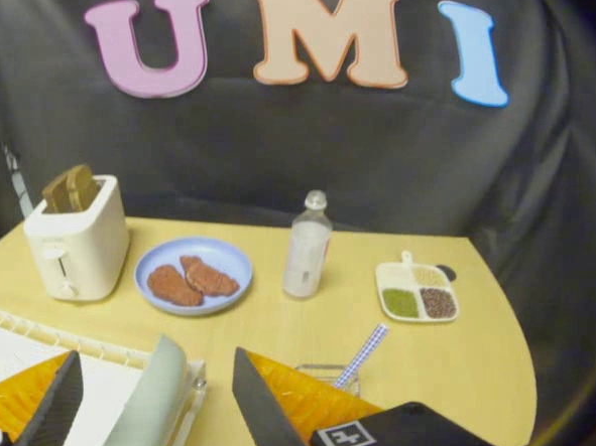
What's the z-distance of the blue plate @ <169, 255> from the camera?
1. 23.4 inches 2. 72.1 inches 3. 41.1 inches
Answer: 1
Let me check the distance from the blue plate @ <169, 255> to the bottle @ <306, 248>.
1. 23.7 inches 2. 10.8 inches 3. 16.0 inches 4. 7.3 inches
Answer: 2
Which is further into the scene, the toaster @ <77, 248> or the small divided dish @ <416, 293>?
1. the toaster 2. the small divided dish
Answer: 2
